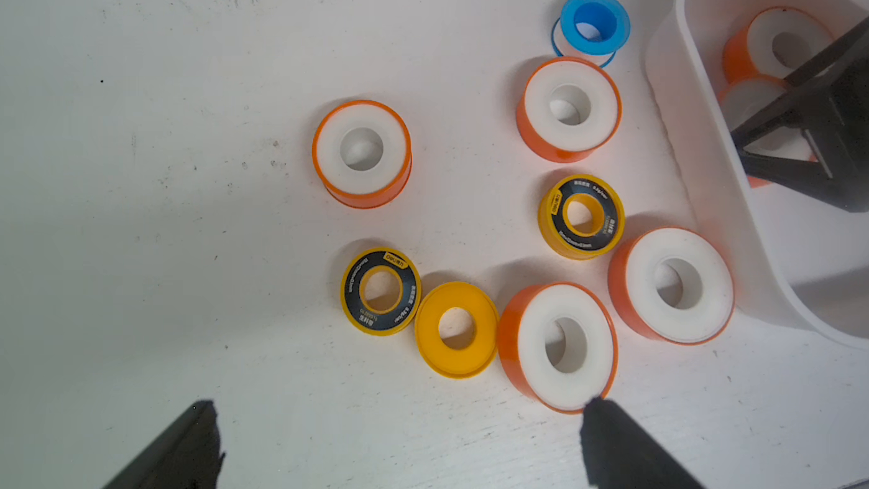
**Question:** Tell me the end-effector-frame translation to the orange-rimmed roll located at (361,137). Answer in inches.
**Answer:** 1.5 inches left, then 0.8 inches down, then 8.9 inches forward

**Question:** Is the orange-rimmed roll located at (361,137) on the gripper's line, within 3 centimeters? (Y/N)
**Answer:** N

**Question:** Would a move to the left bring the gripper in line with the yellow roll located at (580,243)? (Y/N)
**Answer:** N

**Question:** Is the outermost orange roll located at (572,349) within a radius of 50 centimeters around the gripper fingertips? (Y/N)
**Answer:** Y

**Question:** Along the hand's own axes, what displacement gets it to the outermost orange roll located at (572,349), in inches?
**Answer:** 4.0 inches right, then 4.8 inches down, then 5.3 inches forward

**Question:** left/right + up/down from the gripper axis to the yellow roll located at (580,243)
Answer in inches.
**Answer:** 4.5 inches right, then 2.9 inches down

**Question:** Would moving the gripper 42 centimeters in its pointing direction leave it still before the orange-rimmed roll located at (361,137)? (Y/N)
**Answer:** N

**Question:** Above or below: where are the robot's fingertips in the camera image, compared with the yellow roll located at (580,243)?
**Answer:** below

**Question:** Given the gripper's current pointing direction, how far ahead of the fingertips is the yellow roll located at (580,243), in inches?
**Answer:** 6.9 inches

